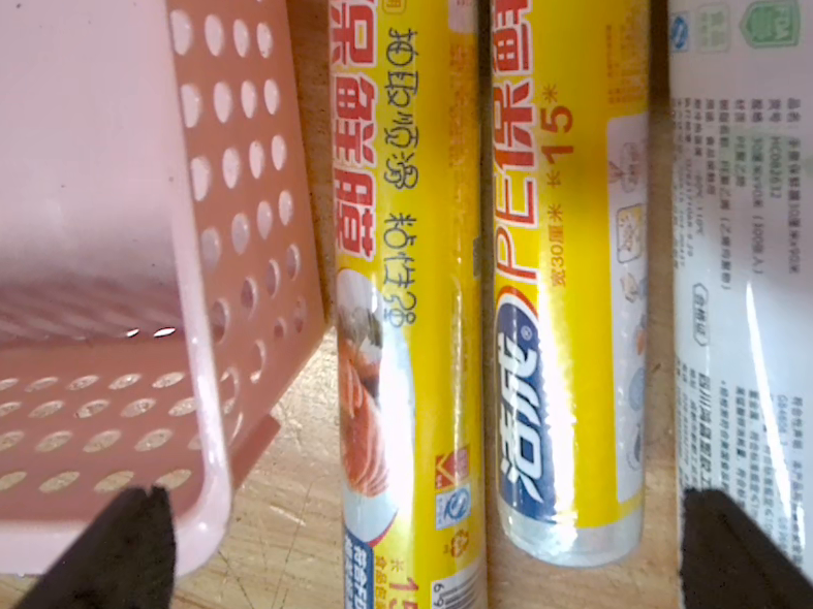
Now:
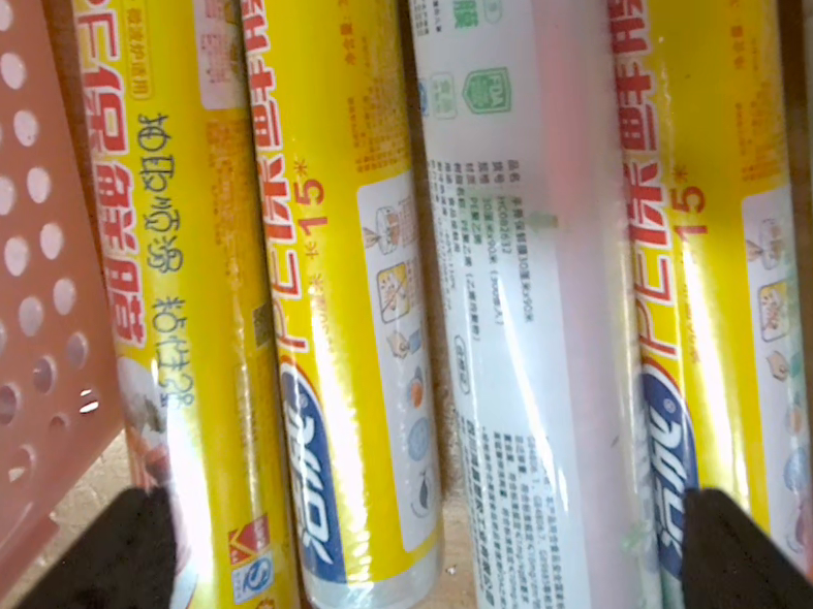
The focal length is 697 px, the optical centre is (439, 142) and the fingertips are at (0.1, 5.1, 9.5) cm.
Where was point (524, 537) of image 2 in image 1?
[762, 501]
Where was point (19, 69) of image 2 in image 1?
out of view
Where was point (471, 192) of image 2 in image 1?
[738, 131]
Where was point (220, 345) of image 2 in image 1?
[440, 269]
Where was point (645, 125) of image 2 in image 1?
out of view
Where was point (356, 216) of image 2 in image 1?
[604, 148]
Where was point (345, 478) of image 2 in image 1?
[562, 418]
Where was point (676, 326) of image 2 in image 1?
out of view
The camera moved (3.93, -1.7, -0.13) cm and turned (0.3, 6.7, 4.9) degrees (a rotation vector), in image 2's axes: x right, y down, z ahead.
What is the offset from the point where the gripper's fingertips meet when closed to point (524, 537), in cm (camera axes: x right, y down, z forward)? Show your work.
Same point in image 1: (762, 501)
Lens distortion: small
Without the rotation = (762, 501) rotated by (-0.3, -6.7, -4.9) degrees = (696, 464)
Shift in x = 696 − 524 = 172 px
Pixels from centre = 696 − 439 = 257 px
Depth = (focal length × move right − pixels from centre × move ahead) ÷ shift = (697 × 3.93 − 257 × (-0.13)) ÷ 172 = (2739.21 − (-33.41)) ÷ 172 = 2772.62 ÷ 172 = 16.1 cm
Right of the camera ≈ 2.0 cm
Down from the camera ≈ 8.5 cm
From the fingertips = (right, down, depth) − fingertips = (2.0, 8.5, 16.1) − (0.1, 5.1, 9.5) = (1.9, 3.4, 6.6) cm
Would closing now pinch that exact spot? no
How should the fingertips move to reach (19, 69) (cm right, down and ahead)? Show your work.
Same point in image 1: out of view, so can't triangulate
Depth ≈ 19.5 cm
Right of the camera ≈ -11.8 cm
Down from the camera ≈ -1.9 cm
From the fingertips = (right, down, depth) − fingertips = (-11.8, -1.9, 19.5) − (0.1, 5.1, 9.5) = (-11.9, -7.0, 10.0) cm
Would closing now pinch that exact spot? no
